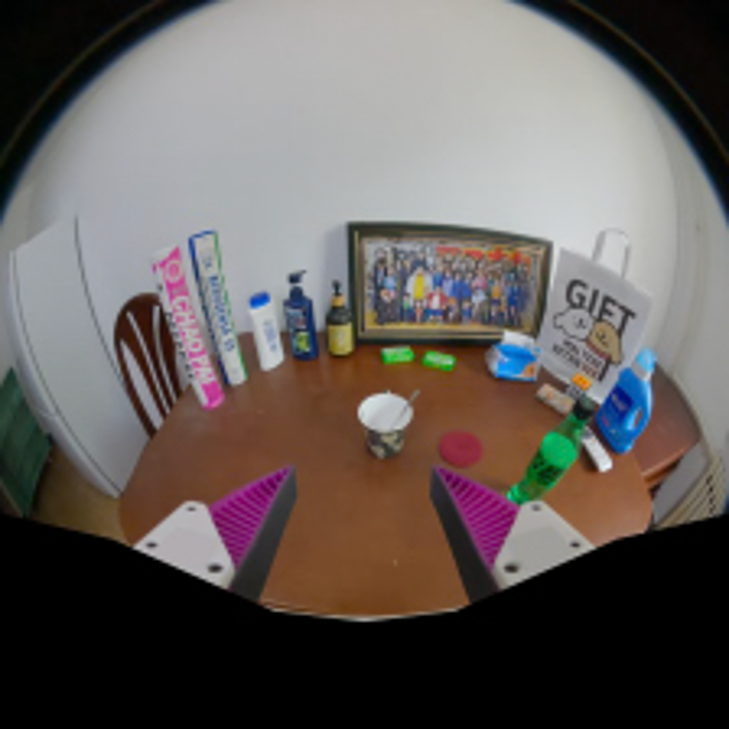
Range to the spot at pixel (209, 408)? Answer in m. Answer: 0.626 m
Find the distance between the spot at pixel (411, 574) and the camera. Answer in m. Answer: 0.330 m
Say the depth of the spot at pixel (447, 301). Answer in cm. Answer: 78.3 cm
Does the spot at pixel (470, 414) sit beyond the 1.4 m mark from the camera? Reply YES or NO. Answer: NO
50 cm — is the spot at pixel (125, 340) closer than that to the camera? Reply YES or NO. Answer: NO
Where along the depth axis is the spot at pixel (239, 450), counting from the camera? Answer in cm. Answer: 52.6 cm
